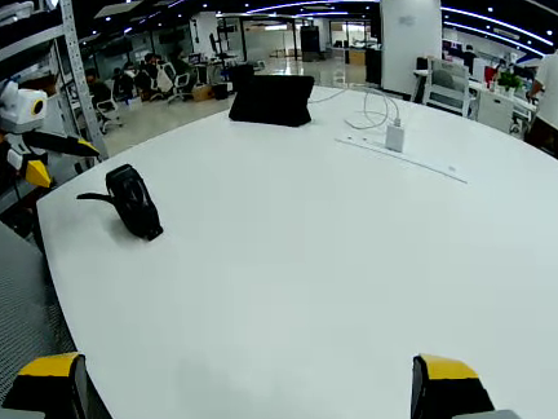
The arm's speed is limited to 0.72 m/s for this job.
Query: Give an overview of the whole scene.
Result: A large white tabletop fills most of the view, with a few dark objects, a white cable and a small white block on it. Behind it is an open office with chairs, desks, people and bright strip lights on a dark ceiling. Black and yellow gripper parts show at the bottom edge.
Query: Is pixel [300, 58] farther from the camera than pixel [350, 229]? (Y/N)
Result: Y
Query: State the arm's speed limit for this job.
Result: 0.72 m/s
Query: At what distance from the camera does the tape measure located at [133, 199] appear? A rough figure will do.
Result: 32 centimeters
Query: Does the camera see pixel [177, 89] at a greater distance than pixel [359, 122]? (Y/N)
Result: Y
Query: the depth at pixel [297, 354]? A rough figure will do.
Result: 20 centimeters
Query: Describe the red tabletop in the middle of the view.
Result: The tabletop is white, not red.
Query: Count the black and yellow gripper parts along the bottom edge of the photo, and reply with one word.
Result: Two
